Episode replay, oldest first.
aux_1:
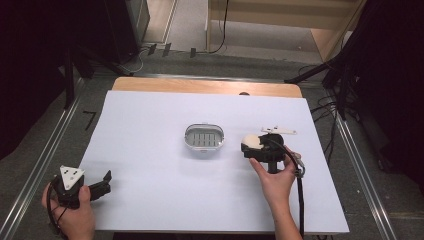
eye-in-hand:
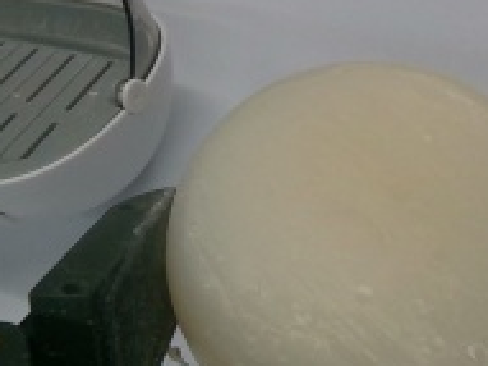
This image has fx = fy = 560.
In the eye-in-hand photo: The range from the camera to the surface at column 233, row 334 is 77 millimeters.
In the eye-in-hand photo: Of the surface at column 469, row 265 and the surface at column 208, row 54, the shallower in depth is the surface at column 469, row 265.
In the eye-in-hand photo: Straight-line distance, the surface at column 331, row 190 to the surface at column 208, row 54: 158 millimeters.
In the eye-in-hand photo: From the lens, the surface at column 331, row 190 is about 81 millimeters away.
